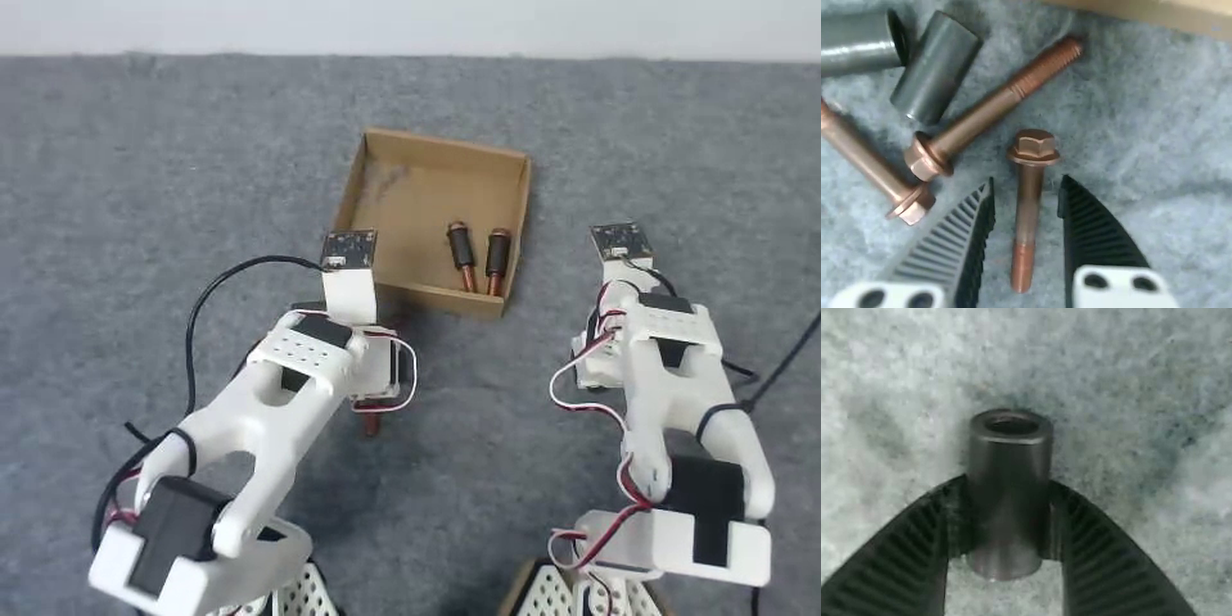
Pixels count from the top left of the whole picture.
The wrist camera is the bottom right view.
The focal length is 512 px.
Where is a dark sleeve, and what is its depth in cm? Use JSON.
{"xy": [1010, 446], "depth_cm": 10.2}
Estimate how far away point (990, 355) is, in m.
0.11
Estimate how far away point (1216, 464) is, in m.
0.12
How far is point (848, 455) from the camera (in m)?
0.12
